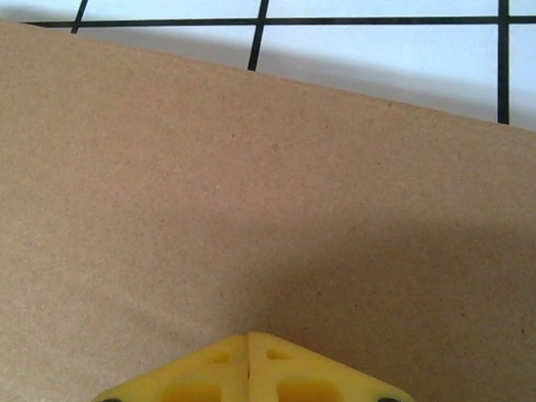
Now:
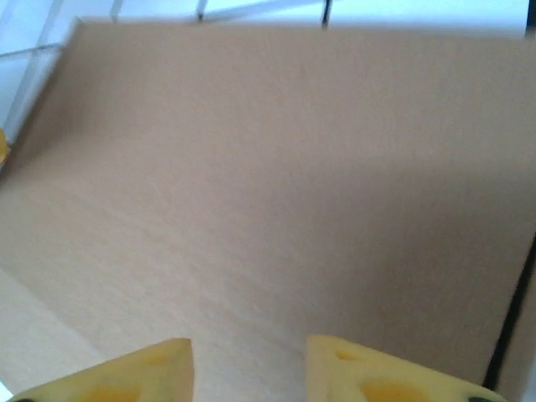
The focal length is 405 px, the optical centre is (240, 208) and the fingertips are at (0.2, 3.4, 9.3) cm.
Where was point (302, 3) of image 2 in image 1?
[223, 24]
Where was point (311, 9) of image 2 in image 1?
[237, 29]
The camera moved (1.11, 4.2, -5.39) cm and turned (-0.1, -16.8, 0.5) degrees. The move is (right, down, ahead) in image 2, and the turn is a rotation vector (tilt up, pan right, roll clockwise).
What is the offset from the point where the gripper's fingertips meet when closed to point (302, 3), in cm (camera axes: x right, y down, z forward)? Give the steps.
Match in image 1: (223, 24)
Lens distortion: small
Without the rotation = (223, 24) rotated by (0.1, 16.8, -0.5) degrees = (342, 17)
Disparity in x = 342 - 302 = 40 px
Pixels from centre = 342 - 240 = 102 px
Depth = (focal length * move right - pixels from centre * move ahead) / disparity = (405 * 1.11 - 102 * (-5.39)) / 40 = (449.55 - (-549.78)) / 40 = 999.33 / 40 = 25.0 cm
Right of the camera: about 3.9 cm
Down from the camera: about -12.8 cm
Offset = (right, down, depth) - fingertips = (3.9, -12.8, 25.0) - (0.2, 3.4, 9.3) = (3.7, -16.2, 15.7) cm
Would closing now pinch that exact spot? no
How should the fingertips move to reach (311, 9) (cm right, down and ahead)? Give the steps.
Match in image 1: (237, 29)
Lens distortion: small
Without the rotation = (237, 29) rotated by (0.1, 16.8, -0.5) degrees = (357, 20)
Disparity in x = 357 - 311 = 46 px
Pixels from centre = 357 - 240 = 117 px
Depth = (focal length * move right - pixels from centre * move ahead) / disparity = (405 * 1.11 - 117 * (-5.39)) / 46 = (449.55 - (-630.63)) / 46 = 1080.18 / 46 = 23.5 cm
Right of the camera = (x - centre x) * depth / focal length = (311 - 240) * 23.5 / 405 = 4.1 cm
Down from the camera = (y - centre y) * depth / focal length = (9 - 208) * 23.5 / 405 = -11.5 cm
Offset = (right, down, depth) - fingertips = (4.1, -11.5, 23.5) - (0.2, 3.4, 9.3) = (3.9, -14.9, 14.2) cm
Would closing now pinch that exact spot? no
